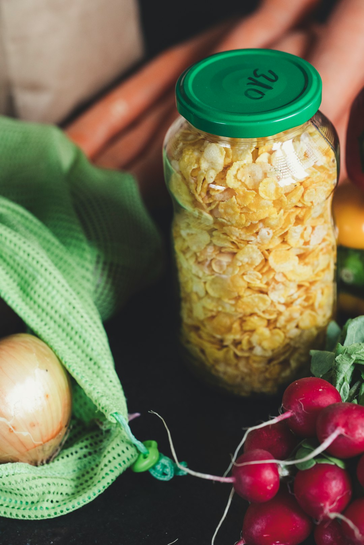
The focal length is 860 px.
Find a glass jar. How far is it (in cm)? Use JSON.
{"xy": [251, 218], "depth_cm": 40.4}
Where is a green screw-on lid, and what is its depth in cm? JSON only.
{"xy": [249, 93], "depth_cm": 40.3}
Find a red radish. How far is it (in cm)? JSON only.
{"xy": [308, 403], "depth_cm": 38.2}
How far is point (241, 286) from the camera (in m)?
0.429
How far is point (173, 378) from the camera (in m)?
0.496
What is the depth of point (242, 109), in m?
0.393
